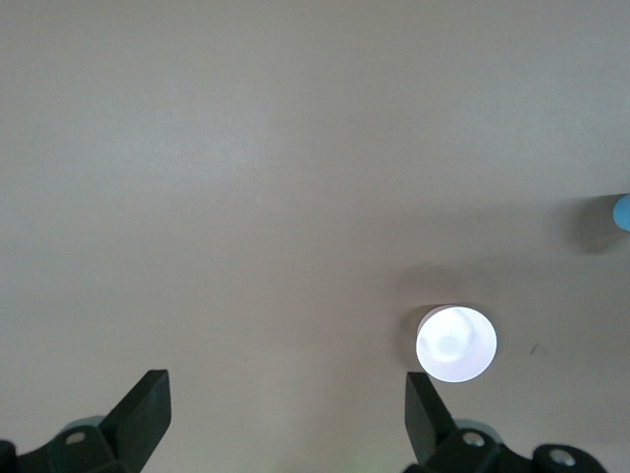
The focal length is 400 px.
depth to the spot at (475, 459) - 3.8 in.
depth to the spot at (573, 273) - 24.0 in.
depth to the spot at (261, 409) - 26.0 in.
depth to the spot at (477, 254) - 24.0 in.
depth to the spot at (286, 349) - 25.3 in.
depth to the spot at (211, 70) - 22.8 in.
